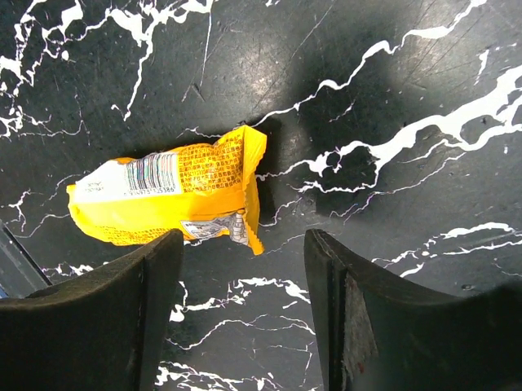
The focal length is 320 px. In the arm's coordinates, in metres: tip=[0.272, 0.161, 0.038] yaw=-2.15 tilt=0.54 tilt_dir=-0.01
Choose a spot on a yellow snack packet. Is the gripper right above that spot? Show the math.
Yellow snack packet: pixel (196, 189)
Going straight down, the gripper lands at: (247, 229)
Gap right in the image ≈ -0.022 m
Gap up in the image ≈ 0.020 m
Image right, in the arm's axes = (cos(yaw), sin(yaw)) = (cos(-2.15), sin(-2.15)) = (-0.547, -0.837)
Image up, in the arm's axes = (-sin(yaw), cos(yaw)) = (0.837, -0.547)
Move = gap right × image right + gap up × image up = -0.022 × (-0.547, -0.837) + 0.020 × (0.837, -0.547) = (0.029, 0.007) m
Target = tip + move = (0.272, 0.161) + (0.029, 0.007) = (0.301, 0.168) m
Distance to move = √(0.029² + 0.007²) = 0.030 m
Lined up (within 0.02 m)? 0.030 ≥ 0.02, so no
